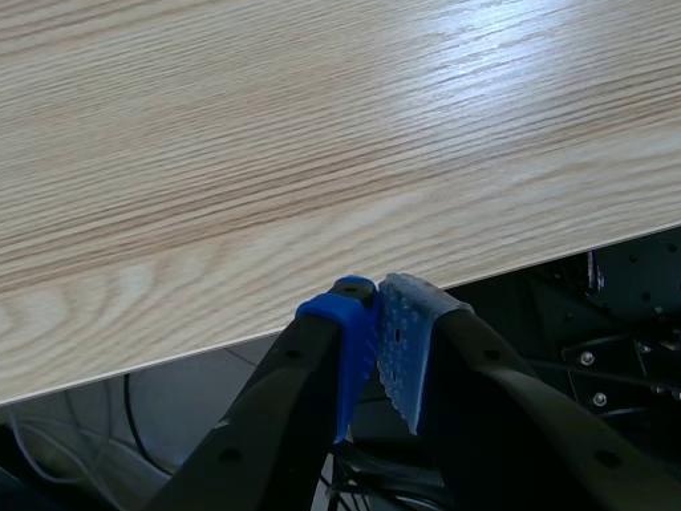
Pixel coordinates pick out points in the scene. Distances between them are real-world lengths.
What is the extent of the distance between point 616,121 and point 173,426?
2.750 feet

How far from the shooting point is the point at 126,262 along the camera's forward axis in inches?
7.07

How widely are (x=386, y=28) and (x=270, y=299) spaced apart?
0.342ft

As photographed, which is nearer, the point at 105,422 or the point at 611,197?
the point at 611,197

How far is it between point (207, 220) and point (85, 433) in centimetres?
83.7

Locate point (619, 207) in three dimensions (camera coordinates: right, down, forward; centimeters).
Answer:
(9.4, -1.6, 17.6)

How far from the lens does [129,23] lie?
19.2 cm

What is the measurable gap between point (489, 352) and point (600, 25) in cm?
15.2

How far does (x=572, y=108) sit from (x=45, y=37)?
0.627 ft

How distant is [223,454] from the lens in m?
0.07

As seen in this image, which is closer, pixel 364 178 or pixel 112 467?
pixel 364 178

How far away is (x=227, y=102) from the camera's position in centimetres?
18.6

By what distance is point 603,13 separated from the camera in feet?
0.61

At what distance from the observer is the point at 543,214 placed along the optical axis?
177 millimetres

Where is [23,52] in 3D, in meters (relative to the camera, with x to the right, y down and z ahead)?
(-0.117, -0.075, 0.192)

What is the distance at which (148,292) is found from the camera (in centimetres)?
17.8

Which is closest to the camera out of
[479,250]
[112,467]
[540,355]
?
[479,250]

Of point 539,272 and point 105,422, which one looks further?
point 105,422

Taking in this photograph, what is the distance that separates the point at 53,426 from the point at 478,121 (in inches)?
36.36

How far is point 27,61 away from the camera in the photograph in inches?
7.54

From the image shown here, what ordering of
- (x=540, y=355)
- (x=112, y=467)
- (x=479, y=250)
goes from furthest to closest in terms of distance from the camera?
1. (x=112, y=467)
2. (x=540, y=355)
3. (x=479, y=250)

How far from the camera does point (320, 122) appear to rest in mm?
184

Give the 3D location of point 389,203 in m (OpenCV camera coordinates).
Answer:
(0.017, -0.018, 0.179)
